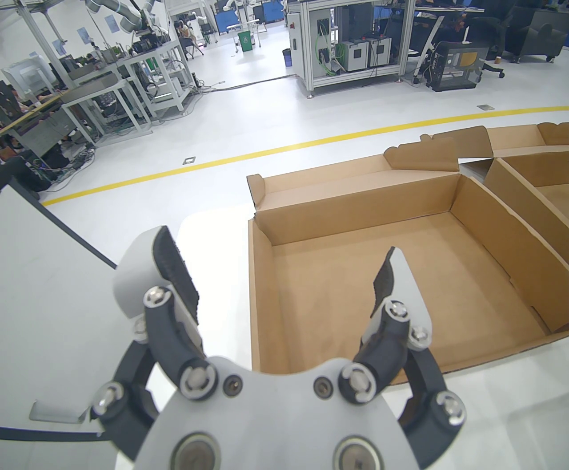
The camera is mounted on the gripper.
**Of the two, the point at (334, 238) and the point at (366, 97), which one is farther back?**
the point at (366, 97)

**Which one is farther, camera-wise: the point at (151, 34) or the point at (233, 83)?**
the point at (233, 83)

**How far does the camera sit from the point at (370, 70)? Roughly is fine.**
8 ft

**distance from camera to the point at (311, 263)? Roughly is fine.**
1 ft

**distance from the point at (311, 263) to the point at (151, 34)? Roughly is fine.**
14 ft

**Give the 3D distance separating the point at (366, 97) and the point at (334, 238). Roughly is fine.**
9 ft

